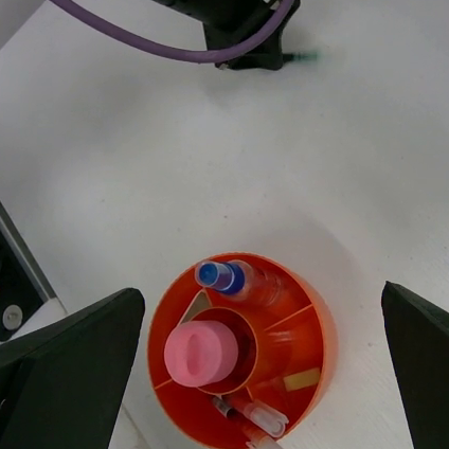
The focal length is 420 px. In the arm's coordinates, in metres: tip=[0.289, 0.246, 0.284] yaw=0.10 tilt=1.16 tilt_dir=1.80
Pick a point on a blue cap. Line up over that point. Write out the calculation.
Blue cap: pixel (226, 277)
Spot straight below the gripper: (349, 333)
Error right in the picture ≈ -0.062 m
Error up in the picture ≈ 0.029 m
Picture right, in the arm's axes = (cos(yaw), sin(yaw)) = (cos(0.10), sin(0.10)) = (0.995, 0.100)
Picture up, in the arm's axes = (-sin(yaw), cos(yaw)) = (-0.100, 0.995)
Move = error right × picture right + error up × picture up = -0.062 × (0.995, 0.100) + 0.029 × (-0.100, 0.995) = (-0.065, 0.023) m
Goal = tip + move = (0.289, 0.246) + (-0.065, 0.023) = (0.224, 0.269) m
Distance to move = √((-0.065)² + 0.023²) = 0.069 m
Lined up before moving (within 0.02 m)? 0.069 ≥ 0.02, so no
